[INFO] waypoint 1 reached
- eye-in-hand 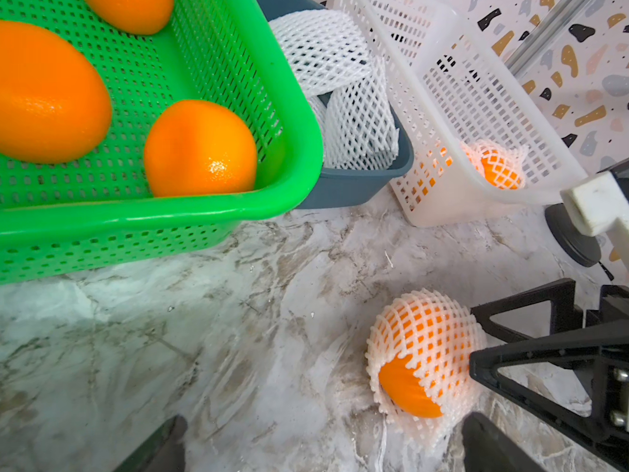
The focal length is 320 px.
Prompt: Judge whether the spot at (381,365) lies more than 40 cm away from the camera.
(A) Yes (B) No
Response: (B) No

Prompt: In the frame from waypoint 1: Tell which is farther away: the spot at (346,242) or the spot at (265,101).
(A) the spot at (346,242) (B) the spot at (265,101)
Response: (A) the spot at (346,242)

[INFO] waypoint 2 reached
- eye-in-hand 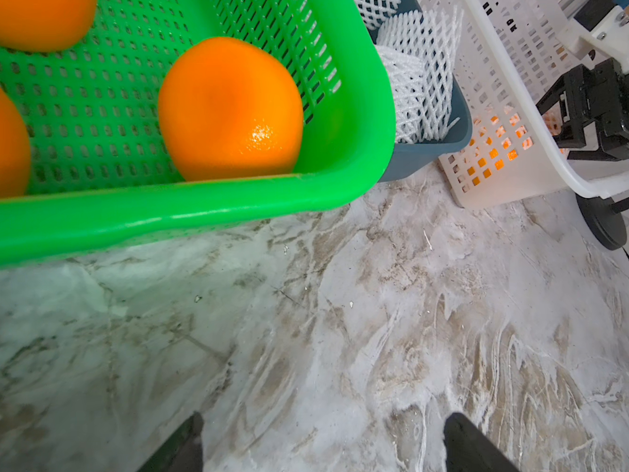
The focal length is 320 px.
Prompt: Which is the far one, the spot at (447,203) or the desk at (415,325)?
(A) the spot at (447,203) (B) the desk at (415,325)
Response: (A) the spot at (447,203)

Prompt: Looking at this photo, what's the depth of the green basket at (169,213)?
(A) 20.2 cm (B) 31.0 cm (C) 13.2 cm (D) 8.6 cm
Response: (D) 8.6 cm

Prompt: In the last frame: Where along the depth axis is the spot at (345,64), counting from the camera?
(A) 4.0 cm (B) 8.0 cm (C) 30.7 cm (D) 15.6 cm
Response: (D) 15.6 cm

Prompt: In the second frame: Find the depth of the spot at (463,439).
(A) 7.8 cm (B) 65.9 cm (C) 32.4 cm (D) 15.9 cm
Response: (A) 7.8 cm

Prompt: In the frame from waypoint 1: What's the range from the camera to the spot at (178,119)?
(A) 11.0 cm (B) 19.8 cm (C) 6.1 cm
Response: (B) 19.8 cm

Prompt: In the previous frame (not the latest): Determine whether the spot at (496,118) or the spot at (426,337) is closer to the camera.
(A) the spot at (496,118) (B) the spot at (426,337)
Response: (B) the spot at (426,337)

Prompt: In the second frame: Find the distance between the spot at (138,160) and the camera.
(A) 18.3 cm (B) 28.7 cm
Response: (A) 18.3 cm

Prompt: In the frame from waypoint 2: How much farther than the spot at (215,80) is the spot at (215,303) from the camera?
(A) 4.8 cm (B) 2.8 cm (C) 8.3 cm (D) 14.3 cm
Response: (B) 2.8 cm

